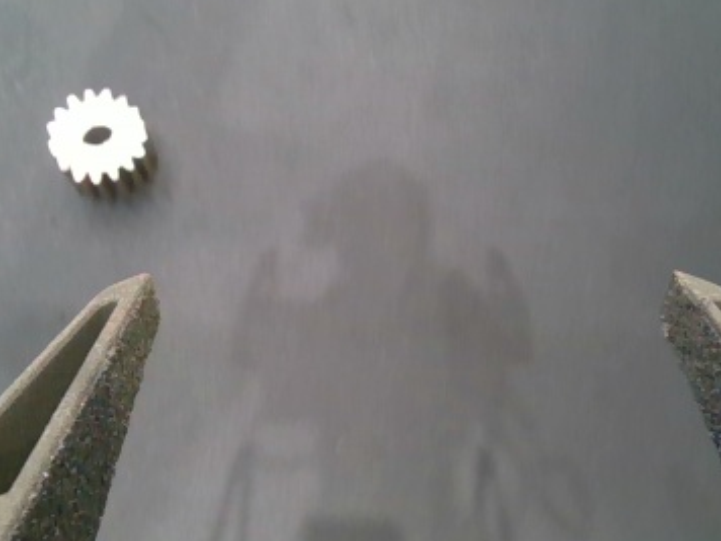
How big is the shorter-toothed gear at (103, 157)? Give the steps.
Actual size ≈ 4.4 cm
Edges: (83, 96), (115, 192)
Size in pixels = √((115 − 83)² + (192 − 96)²) = 101 px
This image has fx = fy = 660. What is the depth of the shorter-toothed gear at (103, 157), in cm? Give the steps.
Depth = focal length × actual size / size in pixels = 660 × 4.4 / 101 = 28.8 cm
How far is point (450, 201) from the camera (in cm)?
31.5
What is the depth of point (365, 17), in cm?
33.8
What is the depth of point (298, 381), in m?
0.290
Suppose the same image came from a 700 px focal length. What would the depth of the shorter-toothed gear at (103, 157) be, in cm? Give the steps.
Depth = focal length × actual size / size in pixels = 700 × 4.4 / 101 = 30.5 cm
